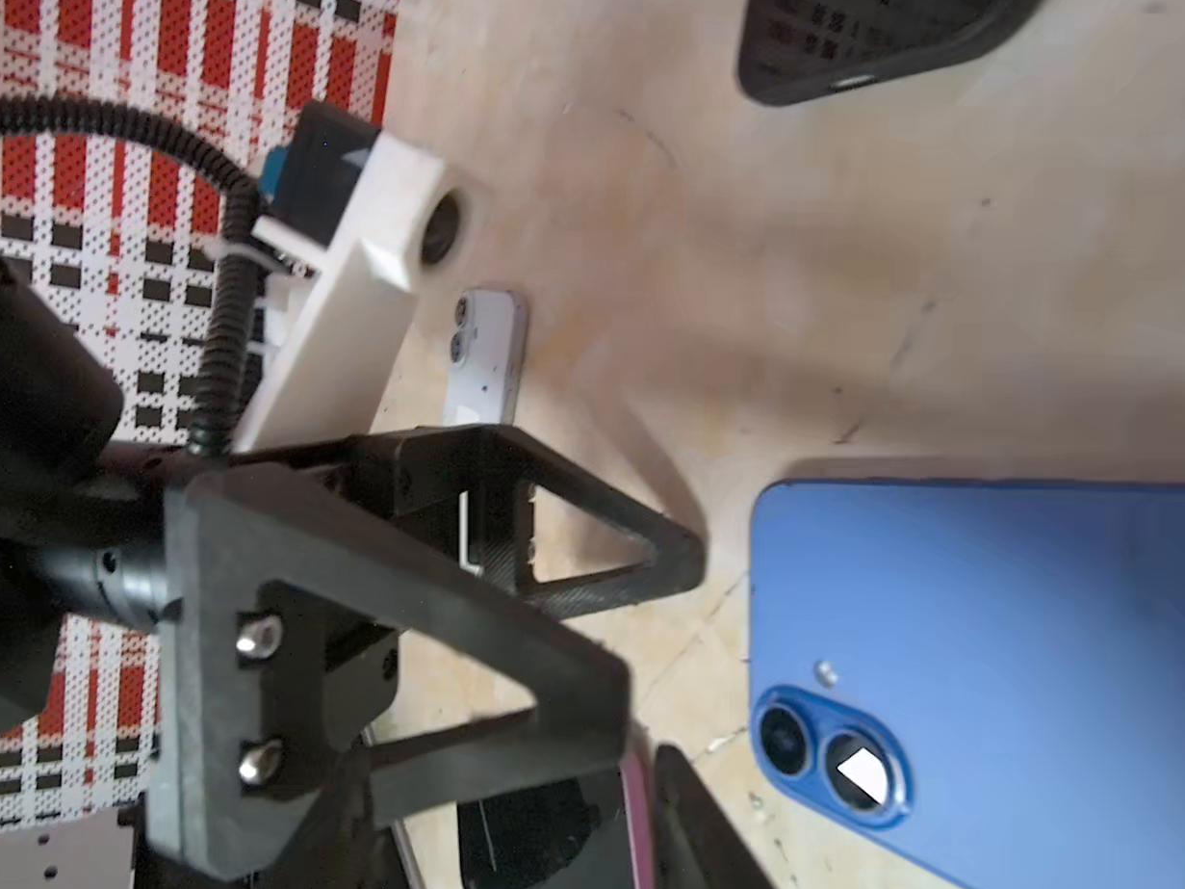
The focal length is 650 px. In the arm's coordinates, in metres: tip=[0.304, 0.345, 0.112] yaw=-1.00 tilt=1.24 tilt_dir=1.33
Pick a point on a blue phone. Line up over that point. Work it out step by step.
Blue phone: pixel (1082, 688)
Where the gripper would land: (887, 742)
Error right in the image: about 0.036 m
Error up in the image: about 0.011 m
Image right, in the arm's axes = (cos(yaw), sin(yaw)) = (cos(-1.00), sin(-1.00)) = (0.540, -0.841)
Image up, in the arm's axes = (-sin(yaw), cos(yaw)) = (0.841, 0.540)
Move = error right * image right + error up * image up = 0.036 * (0.540, -0.841) + 0.011 * (0.841, 0.540) = (0.029, -0.024) m
Target = tip + move = (0.304, 0.345) + (0.029, -0.024) = (0.333, 0.321) m
Distance to move = sqrt(0.029^2 + (-0.024)^2) = 0.038 m
Lined up before the move (within 0.02 m)? 0.038 >= 0.02, so no
